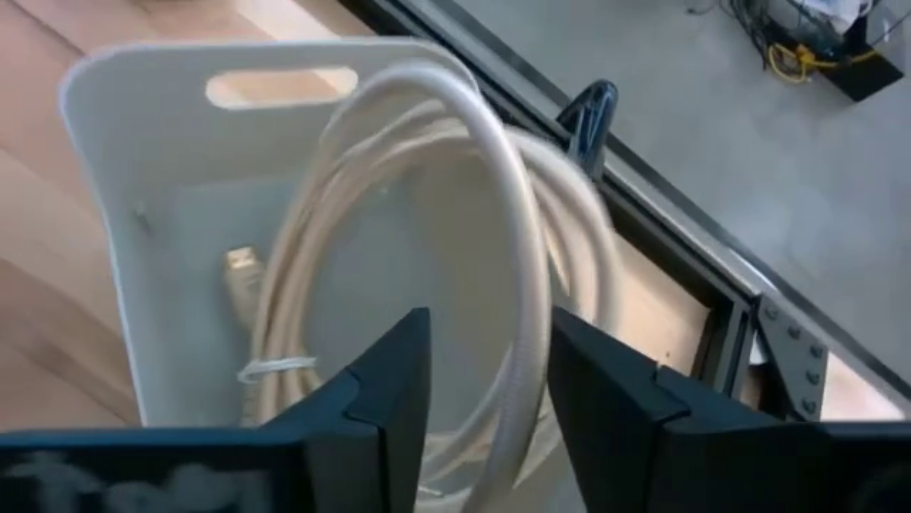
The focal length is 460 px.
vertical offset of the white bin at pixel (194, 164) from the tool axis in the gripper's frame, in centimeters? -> up 2.3 cm
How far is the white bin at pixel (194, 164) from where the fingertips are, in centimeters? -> 15.4 cm
